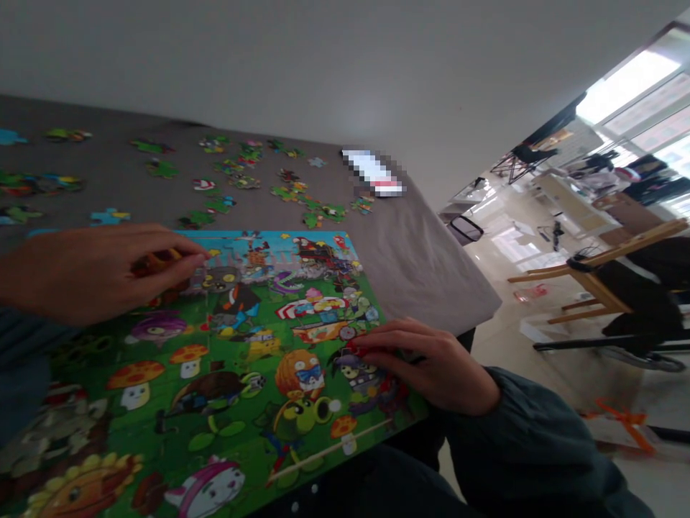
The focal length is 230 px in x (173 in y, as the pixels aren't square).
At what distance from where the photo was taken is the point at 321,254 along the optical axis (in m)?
0.31

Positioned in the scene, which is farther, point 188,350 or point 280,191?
point 280,191

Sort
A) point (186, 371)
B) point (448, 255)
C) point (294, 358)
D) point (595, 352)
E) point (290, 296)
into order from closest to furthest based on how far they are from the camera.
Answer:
1. point (186, 371)
2. point (294, 358)
3. point (290, 296)
4. point (448, 255)
5. point (595, 352)

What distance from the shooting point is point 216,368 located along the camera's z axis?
0.640ft

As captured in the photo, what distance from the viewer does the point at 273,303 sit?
24.5 cm

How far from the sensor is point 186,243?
197 millimetres

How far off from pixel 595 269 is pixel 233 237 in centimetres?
194.5

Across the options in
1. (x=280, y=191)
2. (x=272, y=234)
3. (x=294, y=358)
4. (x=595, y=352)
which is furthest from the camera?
(x=595, y=352)

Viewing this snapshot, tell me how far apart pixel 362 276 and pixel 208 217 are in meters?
0.21

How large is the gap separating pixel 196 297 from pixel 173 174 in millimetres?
215

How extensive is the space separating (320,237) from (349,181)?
185mm

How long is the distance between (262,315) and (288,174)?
0.960 feet

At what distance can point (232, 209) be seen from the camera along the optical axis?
0.994 ft

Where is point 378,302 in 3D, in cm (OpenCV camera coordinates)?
(4.4, 7.3, 29.1)

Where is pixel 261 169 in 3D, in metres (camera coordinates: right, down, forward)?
(-0.126, -0.181, 0.363)

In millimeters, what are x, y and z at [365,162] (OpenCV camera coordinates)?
(42, -253, 455)

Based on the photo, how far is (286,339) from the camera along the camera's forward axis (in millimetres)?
226

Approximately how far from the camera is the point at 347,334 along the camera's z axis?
24.8cm

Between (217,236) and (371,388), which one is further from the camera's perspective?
(217,236)

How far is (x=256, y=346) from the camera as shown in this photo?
0.700 ft

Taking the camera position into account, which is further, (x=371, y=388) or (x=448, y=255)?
(x=448, y=255)

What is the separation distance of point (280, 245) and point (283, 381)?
190 mm

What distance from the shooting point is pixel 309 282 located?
0.28m
